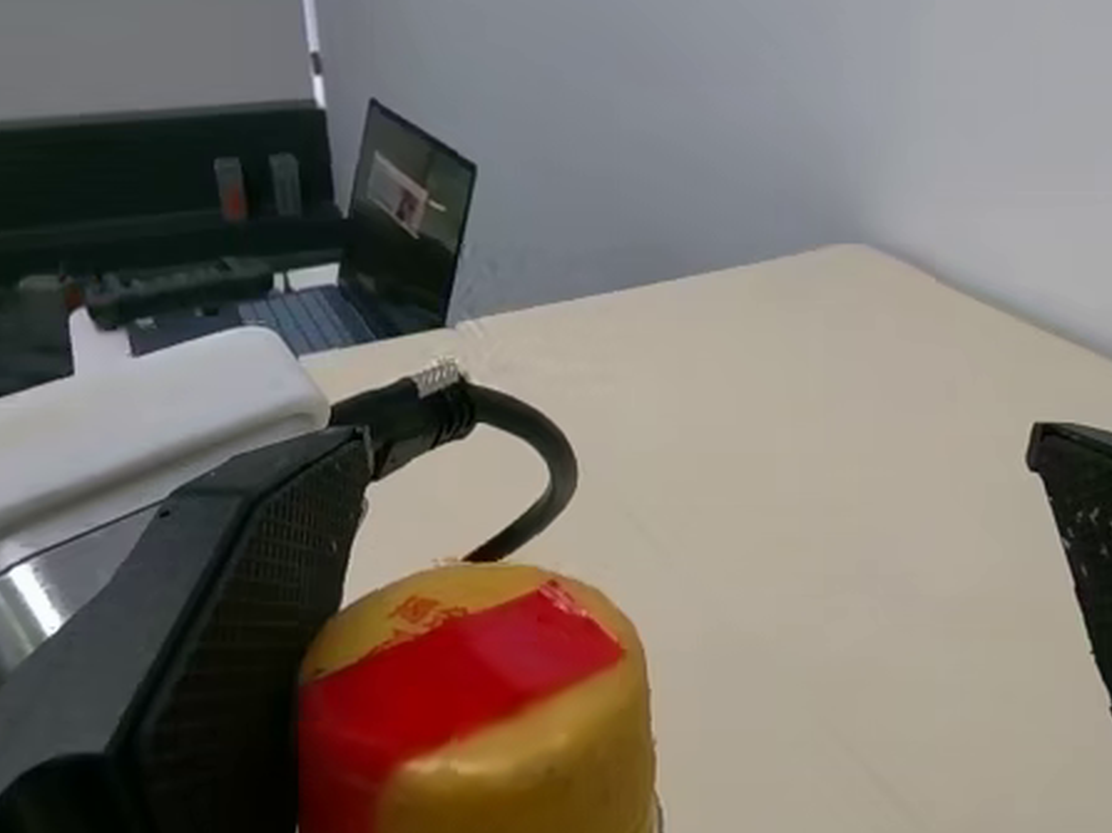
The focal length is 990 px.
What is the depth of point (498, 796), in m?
0.070
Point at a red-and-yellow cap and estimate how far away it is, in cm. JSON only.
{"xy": [473, 739], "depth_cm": 7.1}
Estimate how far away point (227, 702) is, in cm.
6.5
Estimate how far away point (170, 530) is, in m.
0.072
